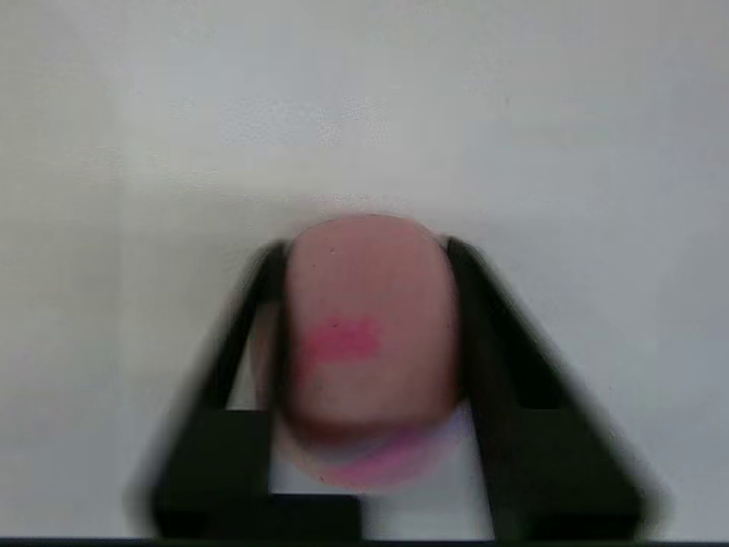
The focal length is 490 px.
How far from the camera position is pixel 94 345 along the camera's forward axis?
142 millimetres

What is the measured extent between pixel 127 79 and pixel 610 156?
0.157 metres

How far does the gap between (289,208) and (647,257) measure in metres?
0.125

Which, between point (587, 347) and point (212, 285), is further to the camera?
point (587, 347)

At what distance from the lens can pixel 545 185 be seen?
167 mm

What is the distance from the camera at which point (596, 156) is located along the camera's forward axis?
0.564 feet

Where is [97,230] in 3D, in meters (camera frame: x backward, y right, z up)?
(-0.140, -0.080, 0.013)

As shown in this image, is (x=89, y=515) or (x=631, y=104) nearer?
(x=89, y=515)

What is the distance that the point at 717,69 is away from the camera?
17.7cm

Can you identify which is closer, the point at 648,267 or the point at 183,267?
the point at 183,267

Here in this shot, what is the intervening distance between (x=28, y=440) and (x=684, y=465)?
0.724ft

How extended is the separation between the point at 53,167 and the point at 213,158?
0.047 m

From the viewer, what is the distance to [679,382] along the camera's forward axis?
0.186 m

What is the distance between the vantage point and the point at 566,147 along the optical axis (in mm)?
169

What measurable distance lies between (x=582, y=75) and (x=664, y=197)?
0.051 m

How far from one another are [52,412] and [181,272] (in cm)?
5.7

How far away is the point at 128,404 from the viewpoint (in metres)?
0.145

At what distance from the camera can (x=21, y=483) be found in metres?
0.139

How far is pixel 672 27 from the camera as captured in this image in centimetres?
17.2

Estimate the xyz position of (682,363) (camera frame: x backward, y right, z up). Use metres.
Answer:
(-0.185, 0.112, -0.032)

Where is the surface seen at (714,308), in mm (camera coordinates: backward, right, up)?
(-185, 123, -12)
